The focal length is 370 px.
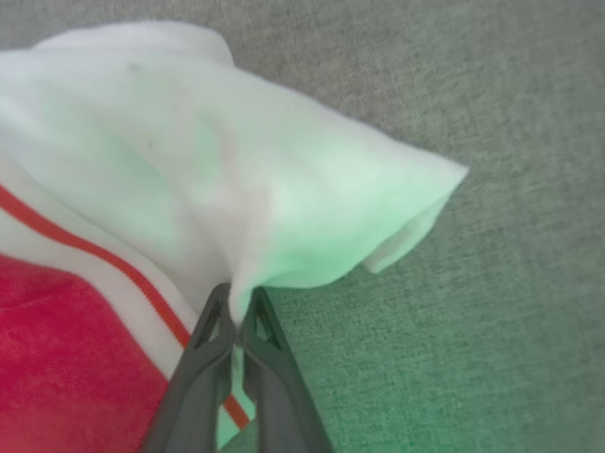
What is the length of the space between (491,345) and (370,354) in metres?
0.03

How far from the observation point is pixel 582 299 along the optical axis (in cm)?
10.2

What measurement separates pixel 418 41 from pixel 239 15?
0.05 meters

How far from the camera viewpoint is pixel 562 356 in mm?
101

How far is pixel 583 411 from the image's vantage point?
3.98 inches

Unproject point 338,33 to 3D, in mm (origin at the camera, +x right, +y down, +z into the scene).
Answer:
(10, -53, 105)

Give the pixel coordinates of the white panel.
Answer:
(240, 162)

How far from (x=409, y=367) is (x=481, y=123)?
6.6cm

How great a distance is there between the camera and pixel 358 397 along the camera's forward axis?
0.10m

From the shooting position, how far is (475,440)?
100mm

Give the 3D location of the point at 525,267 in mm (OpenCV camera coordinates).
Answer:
(55, 10, 102)

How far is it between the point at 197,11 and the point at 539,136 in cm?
9.8

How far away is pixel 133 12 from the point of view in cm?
10.3

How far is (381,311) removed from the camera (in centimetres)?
10.0

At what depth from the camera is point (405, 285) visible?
10.0cm
